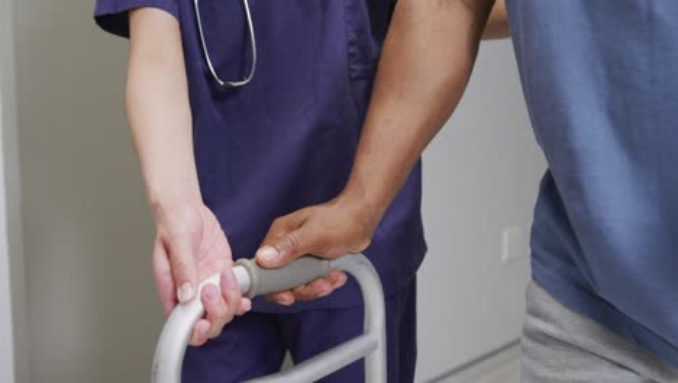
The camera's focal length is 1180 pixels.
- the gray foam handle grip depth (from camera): 143 cm
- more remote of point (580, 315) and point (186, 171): Point (186, 171)
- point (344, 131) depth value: 173 cm
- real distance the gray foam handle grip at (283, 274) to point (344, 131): 36 cm
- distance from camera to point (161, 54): 167 cm
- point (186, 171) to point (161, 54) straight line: 18 cm
